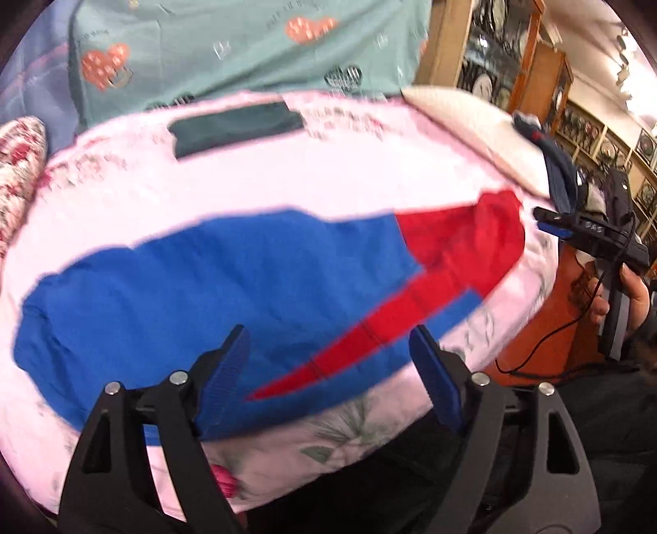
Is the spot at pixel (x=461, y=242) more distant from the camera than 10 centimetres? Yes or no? Yes.
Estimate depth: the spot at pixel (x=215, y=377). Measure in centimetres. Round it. 7 centimetres.
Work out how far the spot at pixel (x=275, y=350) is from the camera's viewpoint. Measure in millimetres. 165 millimetres.
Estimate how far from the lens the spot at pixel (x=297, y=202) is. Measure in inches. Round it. 12 inches.
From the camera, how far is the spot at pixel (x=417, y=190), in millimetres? 384 millimetres.
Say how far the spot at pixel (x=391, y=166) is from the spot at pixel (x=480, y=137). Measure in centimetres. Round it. 44 centimetres.
